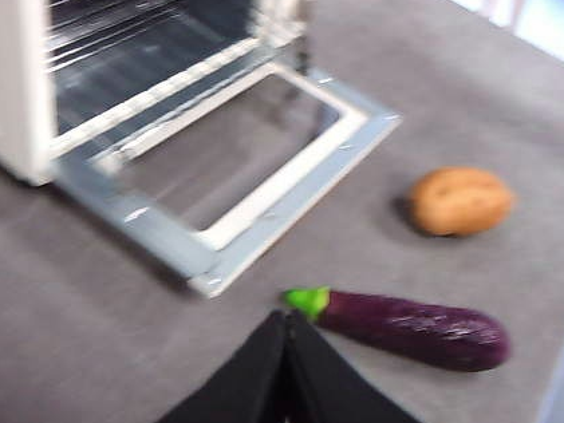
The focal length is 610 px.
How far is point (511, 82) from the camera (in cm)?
78.5
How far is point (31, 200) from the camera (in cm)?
47.4
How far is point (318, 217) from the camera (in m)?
0.540
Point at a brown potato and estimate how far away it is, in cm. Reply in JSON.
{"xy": [460, 201], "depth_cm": 52.6}
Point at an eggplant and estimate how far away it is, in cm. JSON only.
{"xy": [449, 337], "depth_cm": 44.0}
